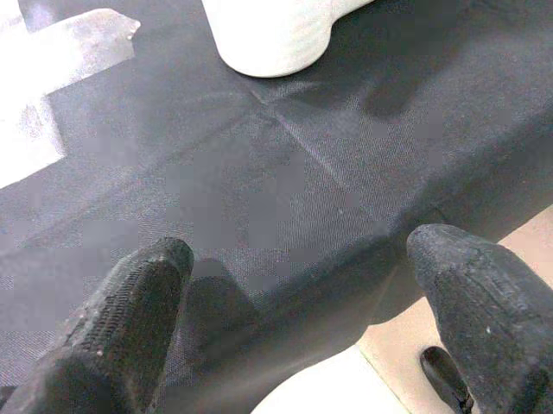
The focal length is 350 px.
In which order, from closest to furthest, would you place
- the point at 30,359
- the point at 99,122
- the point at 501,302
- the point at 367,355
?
the point at 501,302, the point at 30,359, the point at 99,122, the point at 367,355

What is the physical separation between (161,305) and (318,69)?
0.462ft

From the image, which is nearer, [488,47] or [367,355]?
[488,47]

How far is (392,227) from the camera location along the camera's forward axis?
133 mm

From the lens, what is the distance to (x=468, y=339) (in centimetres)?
7.2

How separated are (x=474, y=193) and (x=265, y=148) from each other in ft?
0.293

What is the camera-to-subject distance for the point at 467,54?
0.172 meters

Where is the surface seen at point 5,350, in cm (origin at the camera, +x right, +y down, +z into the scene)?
(-9.2, 4.8, 11.6)

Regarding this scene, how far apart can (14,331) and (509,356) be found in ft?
0.473

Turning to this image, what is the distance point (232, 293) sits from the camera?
0.122 meters

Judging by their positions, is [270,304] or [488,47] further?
[488,47]

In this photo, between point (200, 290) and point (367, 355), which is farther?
point (367, 355)

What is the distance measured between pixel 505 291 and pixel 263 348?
3.18 inches

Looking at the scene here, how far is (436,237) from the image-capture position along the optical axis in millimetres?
89

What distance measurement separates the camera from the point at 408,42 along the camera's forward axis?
7.03 inches

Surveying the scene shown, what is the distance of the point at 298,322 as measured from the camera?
4.91 inches

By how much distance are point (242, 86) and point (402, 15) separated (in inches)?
3.77

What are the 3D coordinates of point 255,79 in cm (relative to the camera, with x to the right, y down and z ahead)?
(-1.3, -6.3, 17.5)

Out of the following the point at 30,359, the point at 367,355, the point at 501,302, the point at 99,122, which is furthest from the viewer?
the point at 367,355

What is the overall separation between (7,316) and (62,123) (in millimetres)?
94

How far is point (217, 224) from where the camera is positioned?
136mm

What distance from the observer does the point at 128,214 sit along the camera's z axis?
14.1 cm

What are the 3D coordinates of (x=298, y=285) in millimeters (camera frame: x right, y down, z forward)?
(6, 28, 123)
